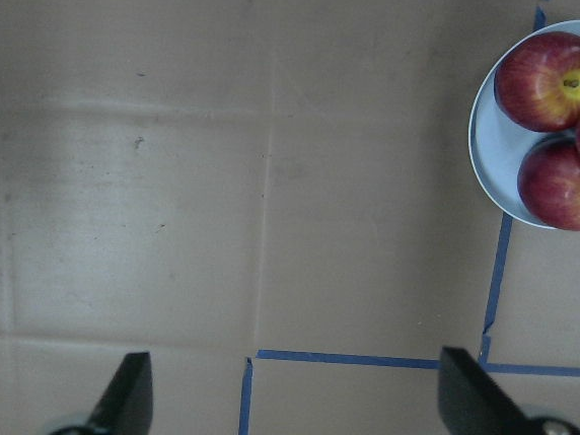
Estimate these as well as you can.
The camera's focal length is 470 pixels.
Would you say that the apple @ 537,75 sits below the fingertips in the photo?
no
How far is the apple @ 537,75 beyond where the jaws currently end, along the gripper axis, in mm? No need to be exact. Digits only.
206
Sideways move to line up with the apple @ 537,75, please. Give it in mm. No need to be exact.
right 196
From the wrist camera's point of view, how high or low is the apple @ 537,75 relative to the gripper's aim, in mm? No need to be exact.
up 125
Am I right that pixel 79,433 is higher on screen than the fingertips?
no
